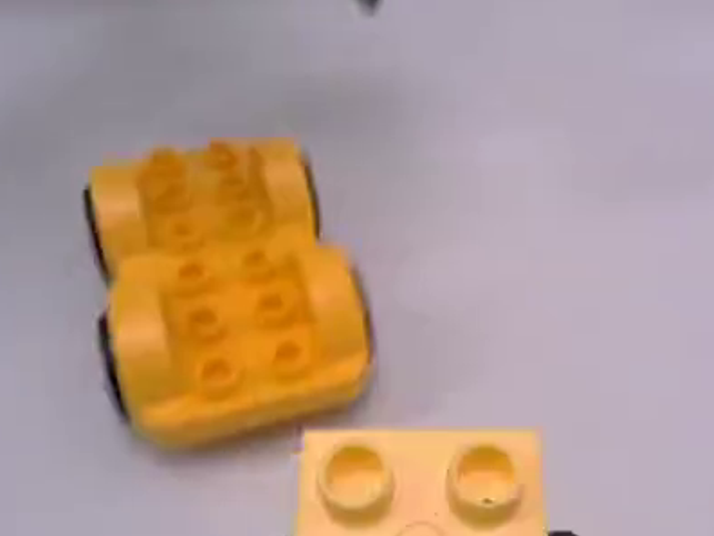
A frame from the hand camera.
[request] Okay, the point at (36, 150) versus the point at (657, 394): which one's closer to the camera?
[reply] the point at (657, 394)
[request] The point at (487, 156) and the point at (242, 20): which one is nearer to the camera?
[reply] the point at (487, 156)
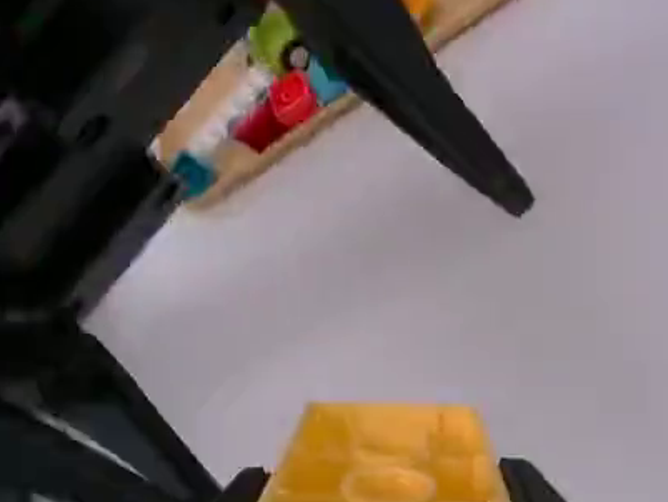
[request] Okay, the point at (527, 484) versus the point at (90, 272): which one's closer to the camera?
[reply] the point at (527, 484)
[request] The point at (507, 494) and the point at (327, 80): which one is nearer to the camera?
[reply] the point at (507, 494)
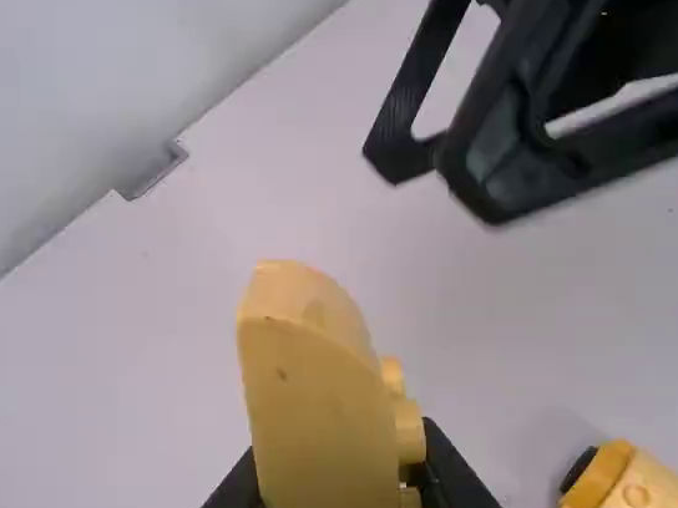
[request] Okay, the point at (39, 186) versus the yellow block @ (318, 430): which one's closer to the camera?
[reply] the yellow block @ (318, 430)
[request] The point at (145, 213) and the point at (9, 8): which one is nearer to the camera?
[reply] the point at (9, 8)
